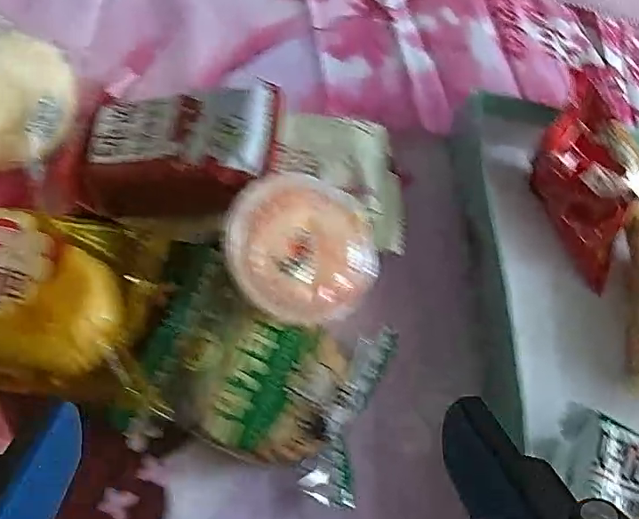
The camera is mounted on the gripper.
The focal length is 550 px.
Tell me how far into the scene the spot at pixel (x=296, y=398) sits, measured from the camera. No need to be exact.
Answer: Approximately 16 centimetres
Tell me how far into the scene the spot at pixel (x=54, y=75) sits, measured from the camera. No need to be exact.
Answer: Approximately 17 centimetres
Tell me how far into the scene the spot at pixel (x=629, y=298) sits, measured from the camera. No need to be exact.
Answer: Approximately 23 centimetres
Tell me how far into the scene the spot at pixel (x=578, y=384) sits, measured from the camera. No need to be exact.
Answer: Approximately 21 centimetres
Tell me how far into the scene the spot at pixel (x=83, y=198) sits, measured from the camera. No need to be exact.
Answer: Approximately 18 centimetres
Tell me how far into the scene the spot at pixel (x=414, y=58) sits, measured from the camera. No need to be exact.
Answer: Approximately 27 centimetres
